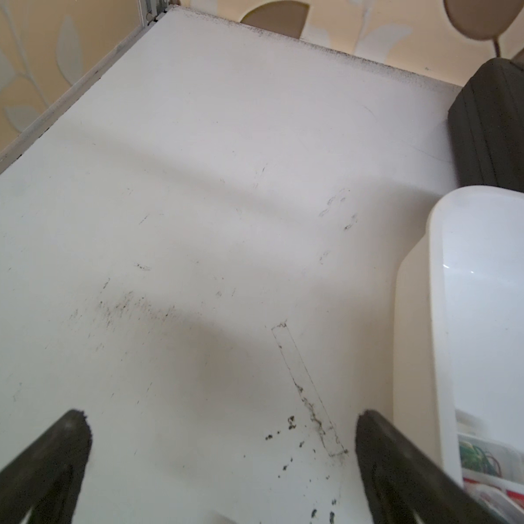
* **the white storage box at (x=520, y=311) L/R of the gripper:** right
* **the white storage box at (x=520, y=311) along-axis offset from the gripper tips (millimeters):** 124
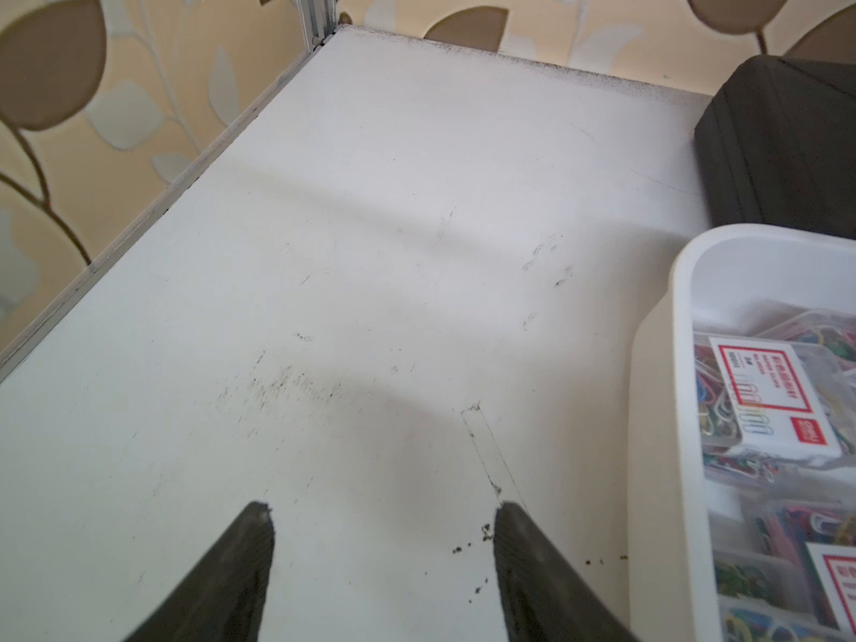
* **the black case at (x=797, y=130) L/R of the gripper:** right
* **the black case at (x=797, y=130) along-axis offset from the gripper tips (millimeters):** 193
